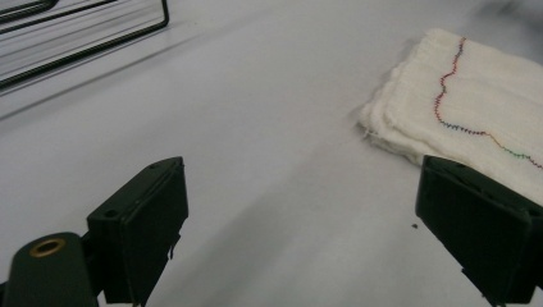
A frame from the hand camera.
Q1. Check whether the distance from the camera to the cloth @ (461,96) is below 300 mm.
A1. yes

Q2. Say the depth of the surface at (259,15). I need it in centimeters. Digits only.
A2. 25

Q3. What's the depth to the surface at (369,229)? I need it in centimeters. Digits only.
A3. 15

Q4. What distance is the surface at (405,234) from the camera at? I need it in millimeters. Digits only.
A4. 152

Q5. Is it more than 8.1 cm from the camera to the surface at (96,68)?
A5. yes

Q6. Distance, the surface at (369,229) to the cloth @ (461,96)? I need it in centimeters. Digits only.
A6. 12

